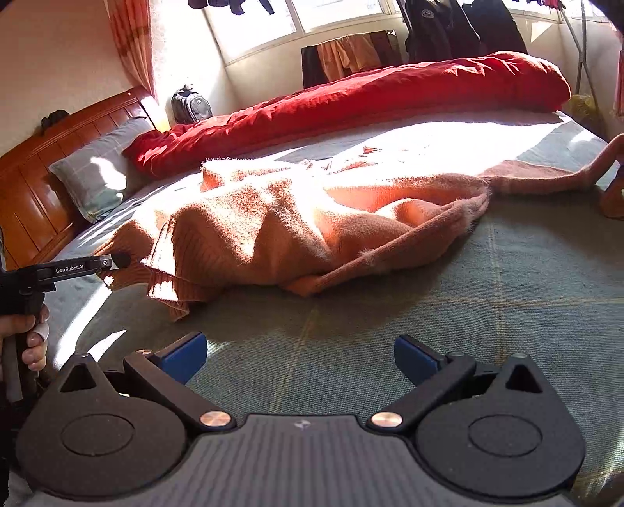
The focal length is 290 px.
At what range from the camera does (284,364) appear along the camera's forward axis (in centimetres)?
22.0

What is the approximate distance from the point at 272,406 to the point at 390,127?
0.684 m

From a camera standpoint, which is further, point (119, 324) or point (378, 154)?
point (378, 154)

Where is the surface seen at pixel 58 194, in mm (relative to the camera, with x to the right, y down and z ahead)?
(-1099, -335, 936)

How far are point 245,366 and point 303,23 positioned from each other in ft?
8.892

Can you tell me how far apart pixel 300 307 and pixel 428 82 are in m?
0.740

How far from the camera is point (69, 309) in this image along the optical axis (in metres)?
0.429

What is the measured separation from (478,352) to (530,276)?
0.312 ft

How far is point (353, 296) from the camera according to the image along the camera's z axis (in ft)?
0.824

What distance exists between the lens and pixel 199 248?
0.894 feet

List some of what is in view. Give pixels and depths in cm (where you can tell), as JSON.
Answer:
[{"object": "grey pillow", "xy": [98, 172], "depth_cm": 102.3}, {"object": "wooden headboard", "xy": [47, 164]}]

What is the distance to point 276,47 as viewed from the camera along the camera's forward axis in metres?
2.008

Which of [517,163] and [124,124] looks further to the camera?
[124,124]

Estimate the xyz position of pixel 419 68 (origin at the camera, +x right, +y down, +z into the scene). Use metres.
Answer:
(0.369, -0.627, 0.698)

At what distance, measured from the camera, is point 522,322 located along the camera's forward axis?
6.77 inches

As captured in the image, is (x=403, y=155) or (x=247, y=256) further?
(x=403, y=155)

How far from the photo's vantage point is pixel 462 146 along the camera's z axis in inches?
17.47

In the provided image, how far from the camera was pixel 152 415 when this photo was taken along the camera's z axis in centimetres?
5.1
